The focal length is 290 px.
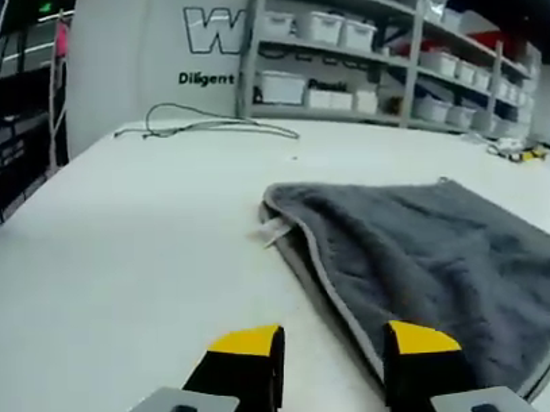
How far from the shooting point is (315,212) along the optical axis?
310 mm

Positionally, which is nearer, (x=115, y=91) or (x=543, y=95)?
(x=115, y=91)

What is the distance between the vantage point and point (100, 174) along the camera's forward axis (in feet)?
1.41

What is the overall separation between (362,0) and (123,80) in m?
2.37

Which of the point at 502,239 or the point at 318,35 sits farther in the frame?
the point at 318,35

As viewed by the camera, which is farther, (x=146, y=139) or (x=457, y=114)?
(x=457, y=114)

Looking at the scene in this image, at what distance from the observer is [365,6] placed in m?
2.19

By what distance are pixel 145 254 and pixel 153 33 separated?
110.64 inches

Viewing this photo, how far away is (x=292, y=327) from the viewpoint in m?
0.18

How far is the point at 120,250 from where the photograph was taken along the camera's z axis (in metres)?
0.24

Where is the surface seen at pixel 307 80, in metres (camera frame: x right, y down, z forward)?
(0.290, -1.274, 2.701)

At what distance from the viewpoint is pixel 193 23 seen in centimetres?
226.8

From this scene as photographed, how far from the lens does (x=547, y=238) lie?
261 mm

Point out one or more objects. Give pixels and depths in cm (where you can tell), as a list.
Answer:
- black cable (212,124)
- white table (126,254): 24.0 cm
- grey towel (443,262): 21.0 cm

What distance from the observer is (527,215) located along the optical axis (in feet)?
1.19

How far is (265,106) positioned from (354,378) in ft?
8.14

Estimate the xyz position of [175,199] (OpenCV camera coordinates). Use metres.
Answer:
(-0.132, -0.008, 0.359)

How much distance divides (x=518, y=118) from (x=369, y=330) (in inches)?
199.17
